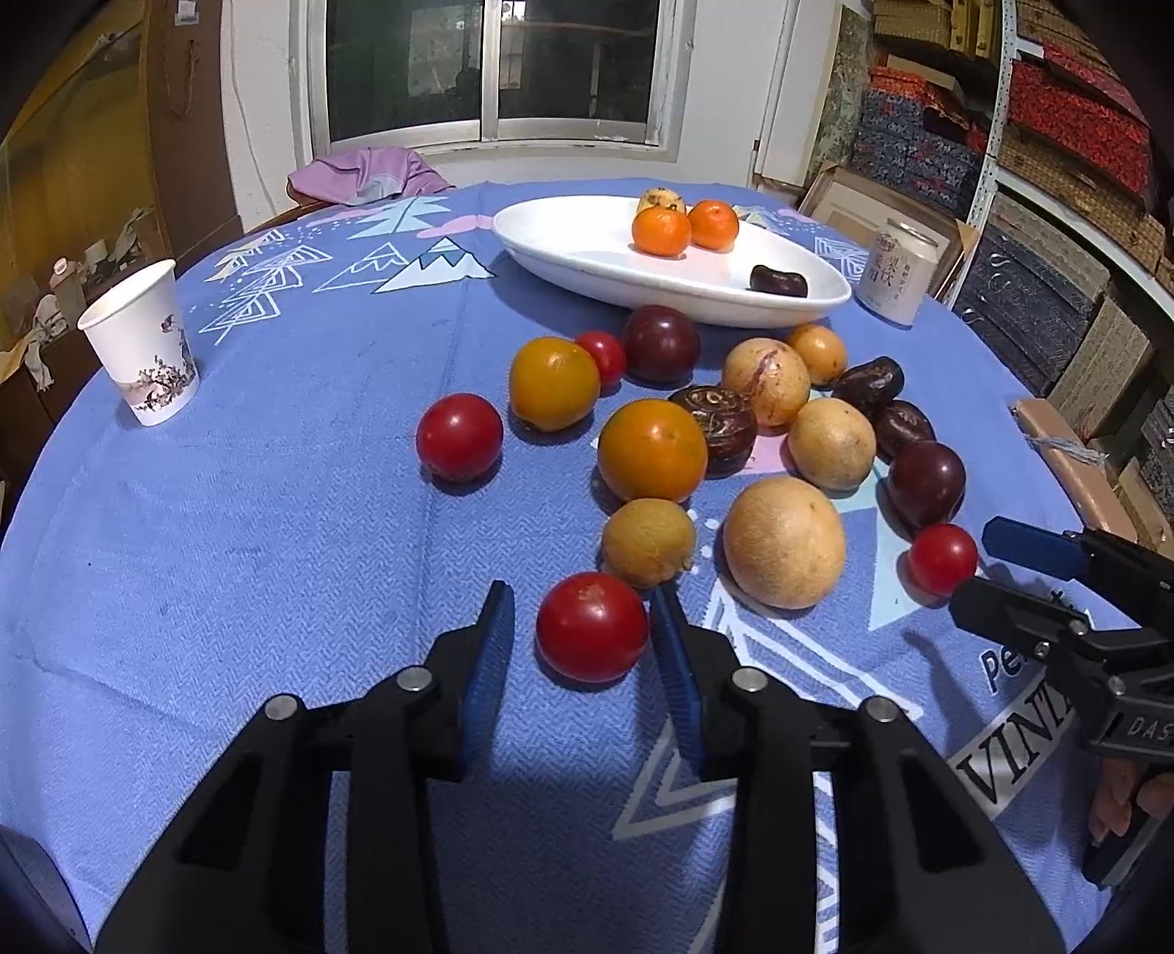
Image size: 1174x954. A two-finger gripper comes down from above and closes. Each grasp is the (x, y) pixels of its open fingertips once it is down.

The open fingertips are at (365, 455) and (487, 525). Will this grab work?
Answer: No

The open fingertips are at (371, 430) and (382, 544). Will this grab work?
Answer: No

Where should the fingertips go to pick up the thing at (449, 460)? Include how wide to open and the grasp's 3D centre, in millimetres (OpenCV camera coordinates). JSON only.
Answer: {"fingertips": [[395, 472], [531, 446]], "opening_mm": 53, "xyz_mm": [-43, -9, 165]}

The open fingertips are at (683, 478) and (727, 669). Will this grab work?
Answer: No

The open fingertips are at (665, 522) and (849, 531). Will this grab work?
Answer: Yes

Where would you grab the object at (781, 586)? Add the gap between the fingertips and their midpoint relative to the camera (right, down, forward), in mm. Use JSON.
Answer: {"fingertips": [[701, 500], [850, 613]], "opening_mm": 68, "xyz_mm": [67, 25, 143]}

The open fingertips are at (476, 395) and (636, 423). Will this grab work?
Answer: Yes

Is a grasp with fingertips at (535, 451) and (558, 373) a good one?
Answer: Yes

